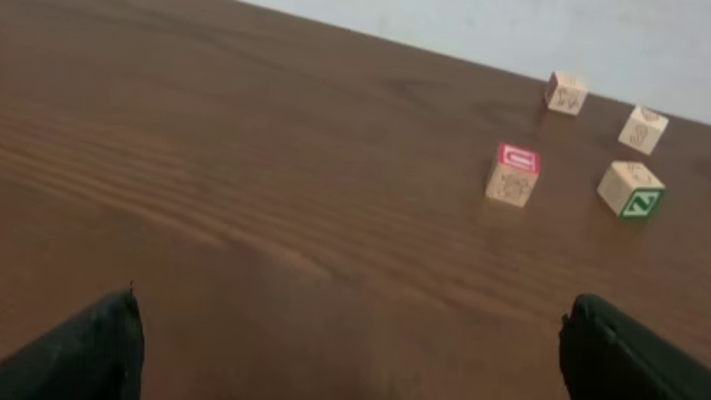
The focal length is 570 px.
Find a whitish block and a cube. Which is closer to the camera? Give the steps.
Whitish block: pixel (645, 125), depth ≈ 50.7 cm
Cube: pixel (629, 189), depth ≈ 41.9 cm
Depths: 41.9 < 50.7
Closer to the camera: cube
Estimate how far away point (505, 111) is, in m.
0.539
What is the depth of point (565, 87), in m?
0.542
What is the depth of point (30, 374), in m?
0.066
